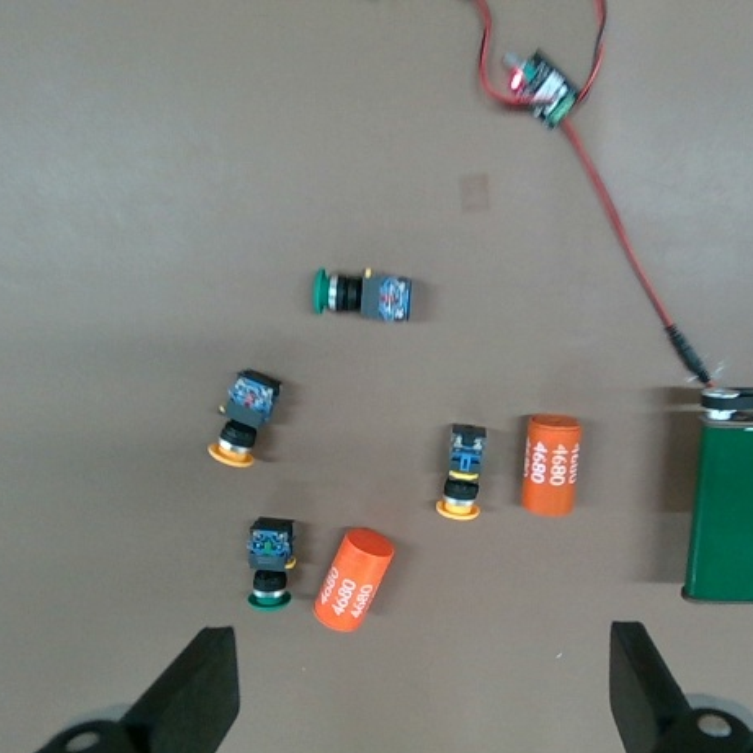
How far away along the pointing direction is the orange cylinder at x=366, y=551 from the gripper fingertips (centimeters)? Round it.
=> 38 centimeters
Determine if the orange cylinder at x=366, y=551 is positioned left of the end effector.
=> yes
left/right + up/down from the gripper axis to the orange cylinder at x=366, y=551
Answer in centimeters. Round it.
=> 8 centimeters left / 10 centimeters down
